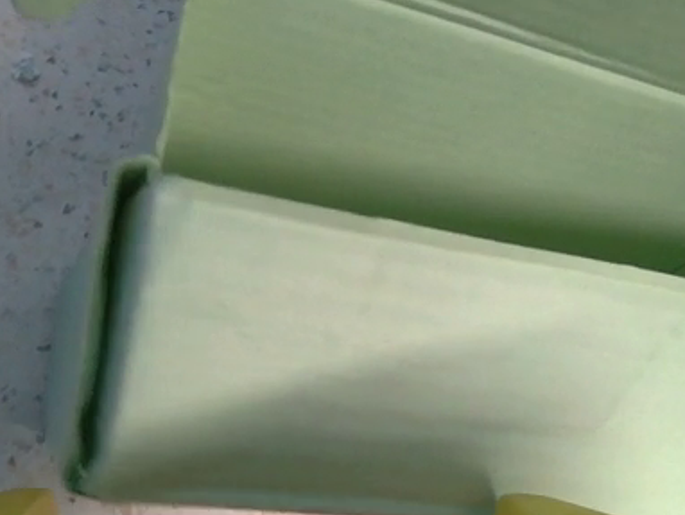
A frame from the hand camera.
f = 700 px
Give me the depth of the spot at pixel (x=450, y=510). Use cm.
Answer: 9.4
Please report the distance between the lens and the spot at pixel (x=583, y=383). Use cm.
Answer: 9.8
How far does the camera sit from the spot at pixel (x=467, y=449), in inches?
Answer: 3.7
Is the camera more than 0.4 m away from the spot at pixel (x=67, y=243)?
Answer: Nope.
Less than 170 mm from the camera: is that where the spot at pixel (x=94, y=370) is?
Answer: Yep.
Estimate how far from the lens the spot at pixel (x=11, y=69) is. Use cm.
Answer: 18.3
